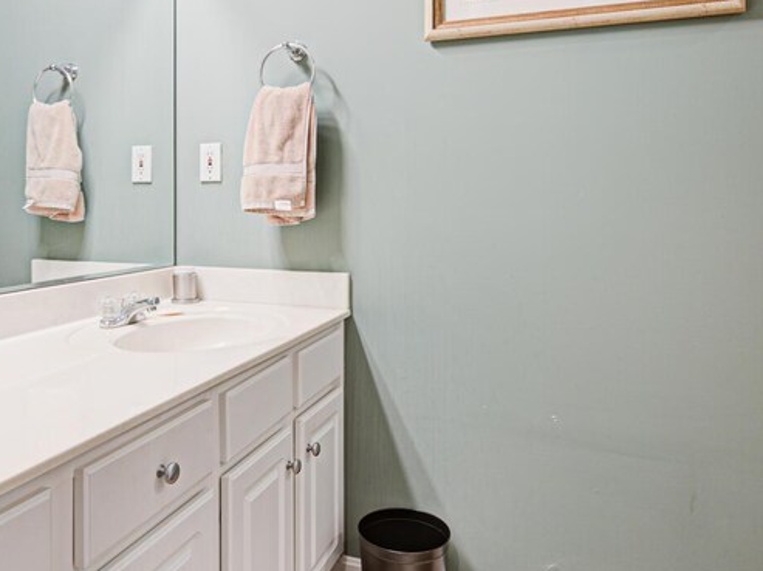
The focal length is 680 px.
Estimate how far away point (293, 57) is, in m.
1.857
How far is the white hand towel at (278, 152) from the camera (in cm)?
177.3
